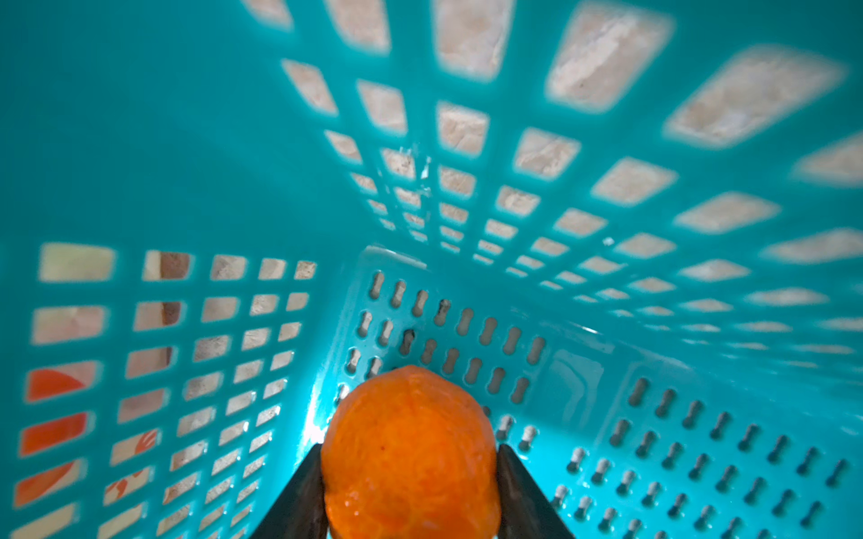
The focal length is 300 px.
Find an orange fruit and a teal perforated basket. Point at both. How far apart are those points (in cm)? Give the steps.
Orange fruit: at (409, 457), depth ≈ 7.2 cm
Teal perforated basket: at (193, 274), depth ≈ 6.9 cm
Offset across the image ≈ 6.4 cm
Depth offset = 7.2 - 6.9 = 0.3 cm
Straight-line distance = √(offset across the image² + depth offset²) = √(6.4² + 0.3²) = 6.4 cm
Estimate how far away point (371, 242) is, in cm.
11.1
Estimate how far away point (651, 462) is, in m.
0.107
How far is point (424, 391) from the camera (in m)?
0.083
